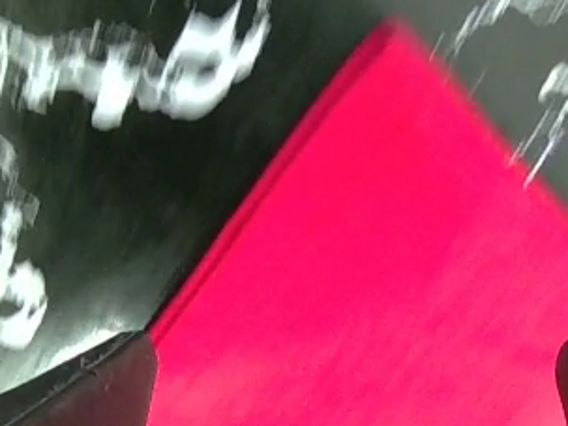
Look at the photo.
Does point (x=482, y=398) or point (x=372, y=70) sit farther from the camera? Point (x=482, y=398)
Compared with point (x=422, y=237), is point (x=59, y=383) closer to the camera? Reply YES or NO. YES
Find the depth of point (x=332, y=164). 18.8 centimetres
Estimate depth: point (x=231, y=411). 19.6 centimetres
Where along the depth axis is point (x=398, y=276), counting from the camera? 19.9 centimetres
